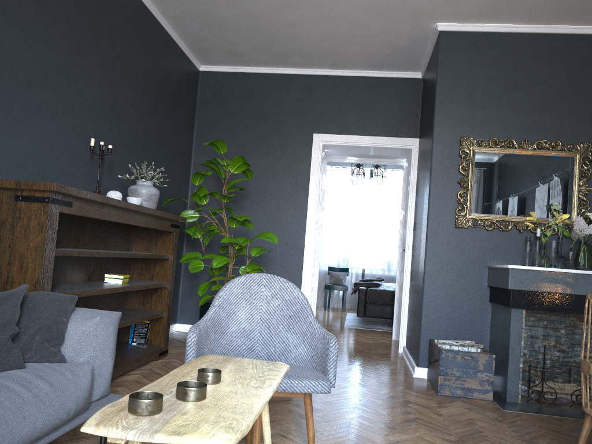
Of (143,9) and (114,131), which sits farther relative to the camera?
(143,9)

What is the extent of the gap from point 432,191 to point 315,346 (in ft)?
7.98

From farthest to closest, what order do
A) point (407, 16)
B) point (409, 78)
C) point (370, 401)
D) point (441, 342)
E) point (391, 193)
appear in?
point (391, 193) > point (409, 78) > point (407, 16) > point (441, 342) > point (370, 401)

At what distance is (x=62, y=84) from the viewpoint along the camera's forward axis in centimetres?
327

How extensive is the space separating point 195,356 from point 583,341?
5.34 feet

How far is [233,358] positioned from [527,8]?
3772 mm

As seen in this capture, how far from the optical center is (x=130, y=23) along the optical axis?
4117 mm

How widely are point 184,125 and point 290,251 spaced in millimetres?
1776

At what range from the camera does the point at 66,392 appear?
1853mm

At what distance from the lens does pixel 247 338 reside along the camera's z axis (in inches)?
95.4

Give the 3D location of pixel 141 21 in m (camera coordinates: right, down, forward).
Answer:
(-1.30, -1.76, 4.32)

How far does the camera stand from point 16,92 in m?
2.85

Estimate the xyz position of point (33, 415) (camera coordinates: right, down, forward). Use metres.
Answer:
(-0.84, 0.59, 1.65)

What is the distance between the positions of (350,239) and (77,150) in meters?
7.08

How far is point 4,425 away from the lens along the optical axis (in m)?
1.52

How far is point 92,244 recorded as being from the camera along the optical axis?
12.1ft

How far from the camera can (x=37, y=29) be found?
2.99m

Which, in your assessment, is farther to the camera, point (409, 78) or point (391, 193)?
point (391, 193)

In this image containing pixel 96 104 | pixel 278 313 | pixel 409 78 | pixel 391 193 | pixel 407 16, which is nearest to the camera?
pixel 278 313

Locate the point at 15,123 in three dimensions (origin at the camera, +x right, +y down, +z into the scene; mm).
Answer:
(-1563, -596, 2861)

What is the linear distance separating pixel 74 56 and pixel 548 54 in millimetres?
3705

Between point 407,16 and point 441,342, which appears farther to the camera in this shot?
point 407,16

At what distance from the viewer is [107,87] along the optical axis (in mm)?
3827
